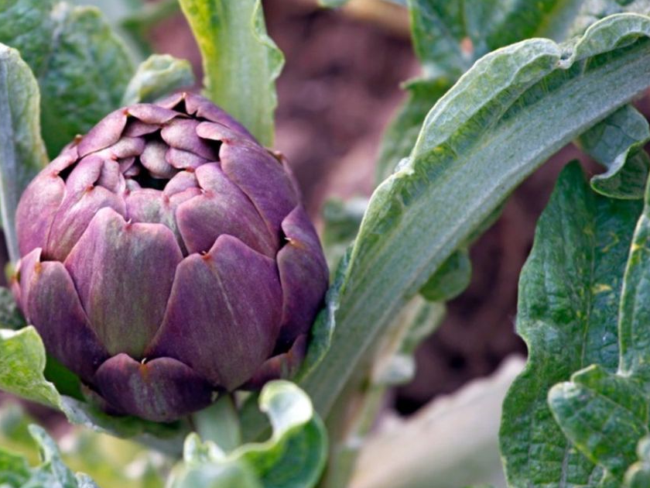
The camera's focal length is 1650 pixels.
the artichoke at (168, 260) camera distance = 44 centimeters.
the green leaf at (562, 330) camera distance = 47 centimeters.
the spot at pixel (535, 142) camera distance = 48 centimeters.
